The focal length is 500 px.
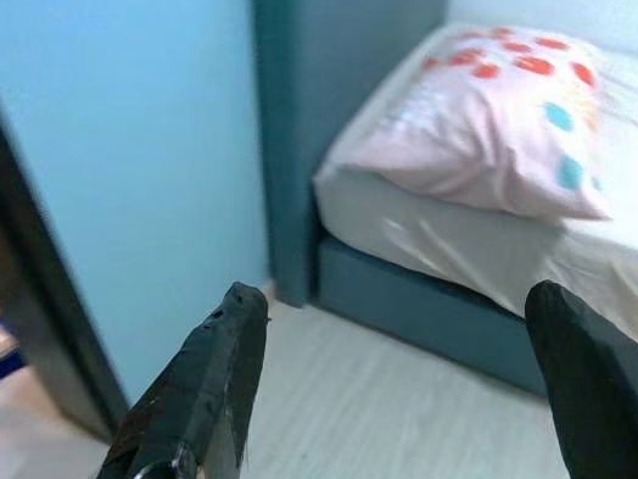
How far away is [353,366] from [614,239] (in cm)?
57.3

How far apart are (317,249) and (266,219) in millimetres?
133

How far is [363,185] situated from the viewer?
934 mm

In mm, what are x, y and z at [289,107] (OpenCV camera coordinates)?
(-52, -232, 901)

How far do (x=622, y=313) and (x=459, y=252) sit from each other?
283mm

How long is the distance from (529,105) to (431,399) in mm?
607

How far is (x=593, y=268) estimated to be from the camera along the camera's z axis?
0.78m

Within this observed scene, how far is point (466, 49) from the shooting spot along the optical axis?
947 millimetres

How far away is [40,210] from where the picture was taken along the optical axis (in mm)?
611

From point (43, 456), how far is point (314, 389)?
506mm

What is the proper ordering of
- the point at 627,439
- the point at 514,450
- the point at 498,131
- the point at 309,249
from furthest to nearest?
1. the point at 309,249
2. the point at 514,450
3. the point at 498,131
4. the point at 627,439

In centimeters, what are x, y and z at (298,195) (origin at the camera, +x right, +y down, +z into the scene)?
(-3.9, -8.6, 100.6)

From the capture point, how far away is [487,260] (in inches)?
34.35

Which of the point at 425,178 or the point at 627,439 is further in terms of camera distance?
the point at 425,178

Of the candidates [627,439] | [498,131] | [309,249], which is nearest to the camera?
[627,439]

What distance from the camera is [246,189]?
3.196ft

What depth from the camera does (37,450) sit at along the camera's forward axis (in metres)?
0.91

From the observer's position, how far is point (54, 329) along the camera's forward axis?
750mm

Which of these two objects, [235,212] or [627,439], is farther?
[235,212]

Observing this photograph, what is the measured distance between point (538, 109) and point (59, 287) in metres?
0.74

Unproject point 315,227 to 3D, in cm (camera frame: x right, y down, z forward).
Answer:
(-0.5, -2.5, 108.7)

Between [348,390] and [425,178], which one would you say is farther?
[348,390]

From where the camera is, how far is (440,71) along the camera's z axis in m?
0.88
